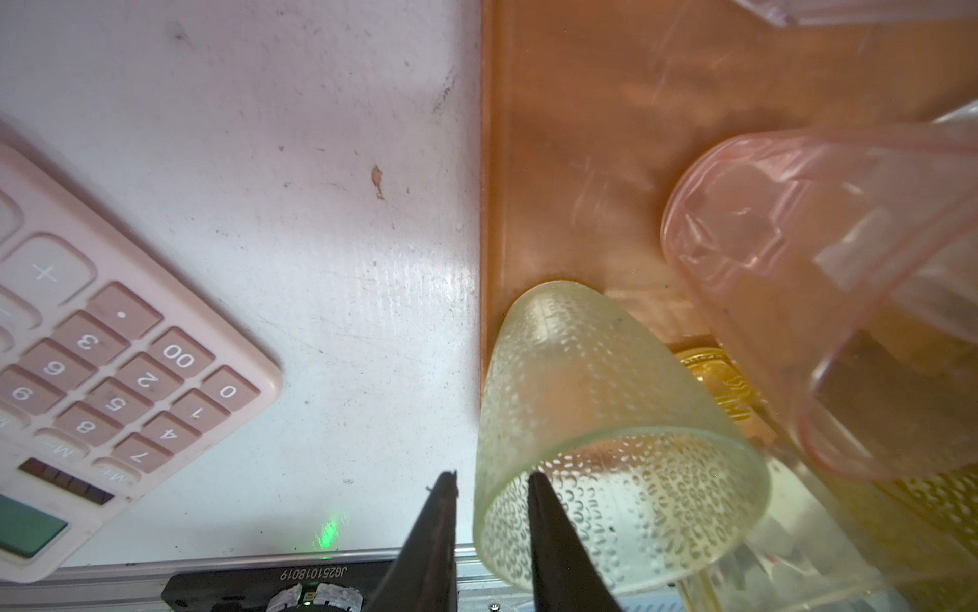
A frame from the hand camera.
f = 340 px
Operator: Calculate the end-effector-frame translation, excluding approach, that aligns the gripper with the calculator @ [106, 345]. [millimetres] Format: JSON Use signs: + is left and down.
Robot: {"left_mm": 141, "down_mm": -17}
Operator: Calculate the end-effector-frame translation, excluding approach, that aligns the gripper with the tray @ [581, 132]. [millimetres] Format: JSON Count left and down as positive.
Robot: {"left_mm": -32, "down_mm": -83}
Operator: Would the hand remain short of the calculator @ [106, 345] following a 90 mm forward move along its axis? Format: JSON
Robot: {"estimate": false}
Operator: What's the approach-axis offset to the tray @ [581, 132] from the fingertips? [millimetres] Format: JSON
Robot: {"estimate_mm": 64}
